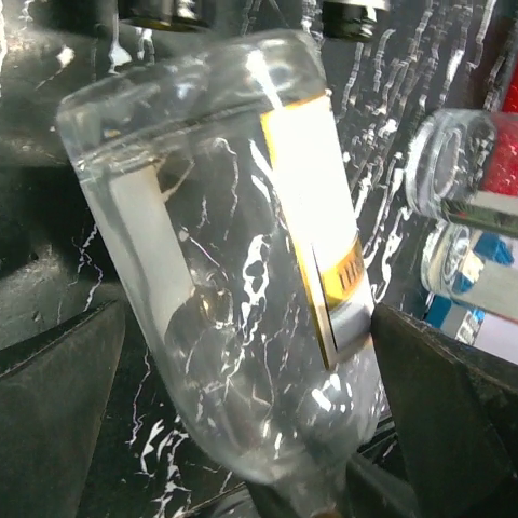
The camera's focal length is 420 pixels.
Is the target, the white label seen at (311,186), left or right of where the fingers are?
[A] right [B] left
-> [A]
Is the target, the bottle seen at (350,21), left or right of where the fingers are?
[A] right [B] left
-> [A]
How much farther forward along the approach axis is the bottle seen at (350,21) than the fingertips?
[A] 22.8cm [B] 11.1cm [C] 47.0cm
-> [B]
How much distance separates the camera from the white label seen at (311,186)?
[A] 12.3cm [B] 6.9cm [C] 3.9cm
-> [A]
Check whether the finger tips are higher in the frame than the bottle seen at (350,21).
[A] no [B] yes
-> [A]
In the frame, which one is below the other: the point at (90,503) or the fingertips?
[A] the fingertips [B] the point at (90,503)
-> [B]
